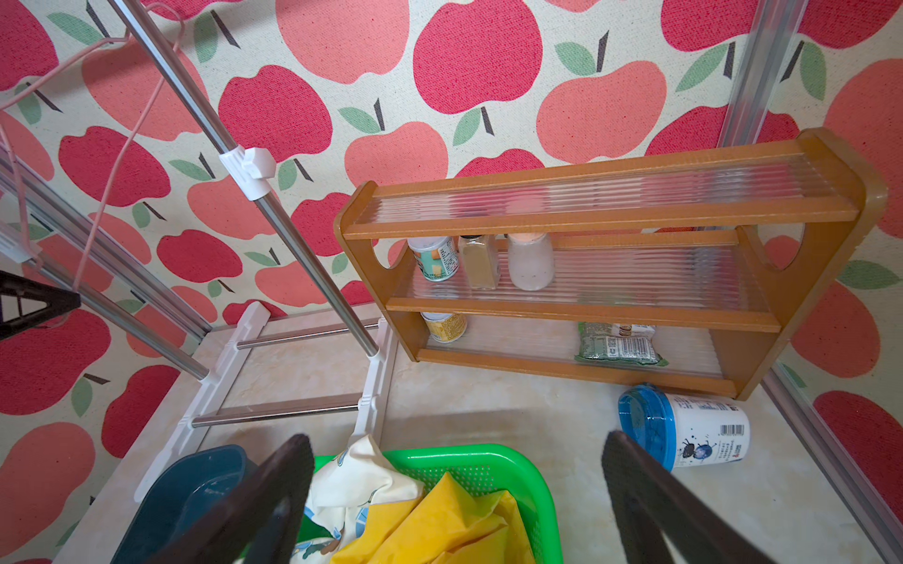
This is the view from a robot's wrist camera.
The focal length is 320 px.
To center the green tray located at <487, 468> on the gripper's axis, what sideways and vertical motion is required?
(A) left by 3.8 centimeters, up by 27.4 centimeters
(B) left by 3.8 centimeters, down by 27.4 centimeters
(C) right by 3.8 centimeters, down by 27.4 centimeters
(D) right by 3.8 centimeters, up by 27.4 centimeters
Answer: (C) right by 3.8 centimeters, down by 27.4 centimeters
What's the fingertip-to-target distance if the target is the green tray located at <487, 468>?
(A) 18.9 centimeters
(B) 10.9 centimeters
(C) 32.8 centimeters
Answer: (C) 32.8 centimeters
